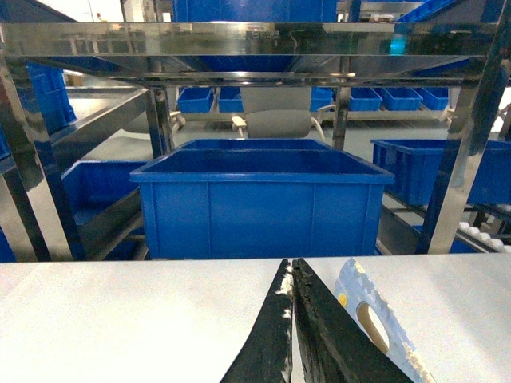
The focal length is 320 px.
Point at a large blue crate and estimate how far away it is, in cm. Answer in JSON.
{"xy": [215, 203], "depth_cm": 57.7}
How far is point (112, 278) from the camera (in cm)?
48.8
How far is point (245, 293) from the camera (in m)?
0.47
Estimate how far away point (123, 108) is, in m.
0.89
